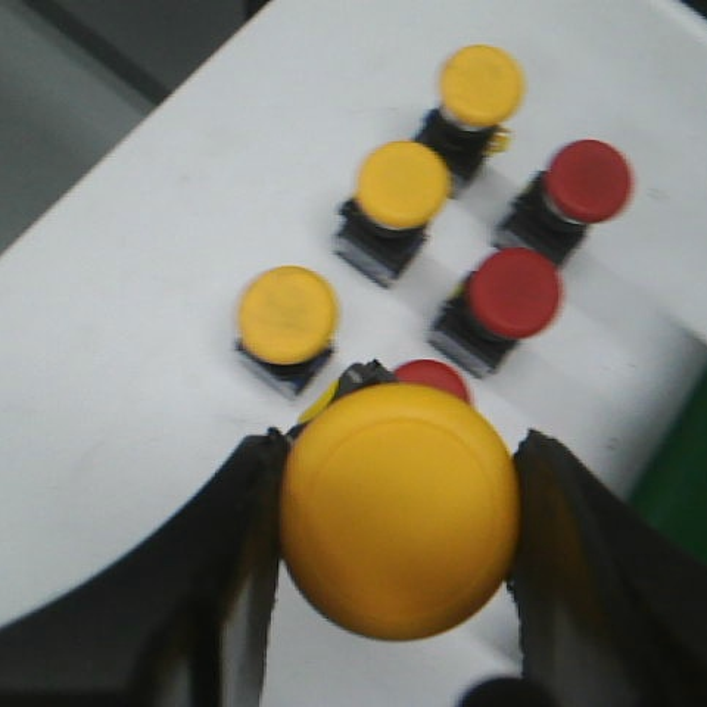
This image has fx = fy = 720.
Query: Sliding the red button at [586, 180] straight sideways in the image until it meets the yellow cap at [404, 183], which direction would it travel: left or right?
Result: left
Query: In a re-render with exponential distance fog, which would show weaker contrast, the yellow cap at [404, 183] or the yellow button at [401, 497]?
Result: the yellow cap
Query: Suppose I flip the picture like a mirror. Where does the yellow cap at [404, 183] land relative to the red button at [586, 180]: left or right?
Result: right
